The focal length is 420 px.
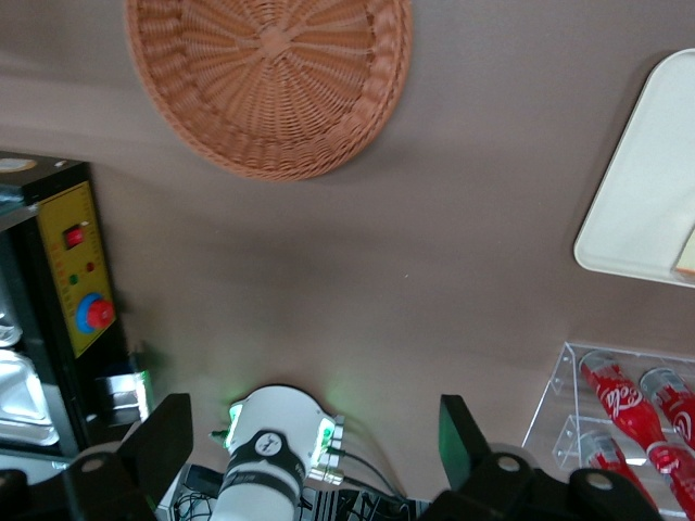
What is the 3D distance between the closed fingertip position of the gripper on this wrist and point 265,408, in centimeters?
55.5

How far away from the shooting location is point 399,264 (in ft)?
1.940

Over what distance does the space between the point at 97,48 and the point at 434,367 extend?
2.066ft

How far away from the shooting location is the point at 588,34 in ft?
1.452

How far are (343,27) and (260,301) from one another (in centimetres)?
38.8

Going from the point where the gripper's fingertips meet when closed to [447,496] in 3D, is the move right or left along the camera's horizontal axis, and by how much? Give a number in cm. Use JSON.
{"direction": "right", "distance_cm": 3.2}

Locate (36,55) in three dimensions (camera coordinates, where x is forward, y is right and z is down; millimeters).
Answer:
(508, -380, -254)

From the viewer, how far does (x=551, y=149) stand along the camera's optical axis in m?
0.500

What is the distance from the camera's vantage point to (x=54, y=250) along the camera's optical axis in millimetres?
516

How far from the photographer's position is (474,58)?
0.462 metres

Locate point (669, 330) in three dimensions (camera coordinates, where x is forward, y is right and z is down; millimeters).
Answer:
(600, 458, 92)

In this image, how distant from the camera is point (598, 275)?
0.571 metres

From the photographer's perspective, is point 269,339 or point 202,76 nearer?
point 202,76

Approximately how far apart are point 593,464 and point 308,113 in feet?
1.957

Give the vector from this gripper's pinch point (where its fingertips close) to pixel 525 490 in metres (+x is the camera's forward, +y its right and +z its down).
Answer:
(-0.068, 0.052, -0.001)

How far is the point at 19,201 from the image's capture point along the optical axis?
462 mm

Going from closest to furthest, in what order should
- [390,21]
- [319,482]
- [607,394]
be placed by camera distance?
1. [390,21]
2. [607,394]
3. [319,482]

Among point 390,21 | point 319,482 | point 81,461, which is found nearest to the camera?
point 81,461

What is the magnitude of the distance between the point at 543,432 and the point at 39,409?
81.1 centimetres

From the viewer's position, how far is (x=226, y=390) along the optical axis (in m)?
0.739

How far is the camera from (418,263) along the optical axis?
23.12 inches

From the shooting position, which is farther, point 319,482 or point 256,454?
point 319,482

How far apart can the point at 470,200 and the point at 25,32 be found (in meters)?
0.571

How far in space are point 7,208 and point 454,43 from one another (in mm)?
515

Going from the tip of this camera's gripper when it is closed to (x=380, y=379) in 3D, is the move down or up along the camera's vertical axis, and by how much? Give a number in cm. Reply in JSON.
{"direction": "down", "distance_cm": 13.4}

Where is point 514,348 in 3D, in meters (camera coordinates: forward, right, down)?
(0.641, 0.250, 0.126)

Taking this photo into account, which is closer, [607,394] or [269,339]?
[607,394]
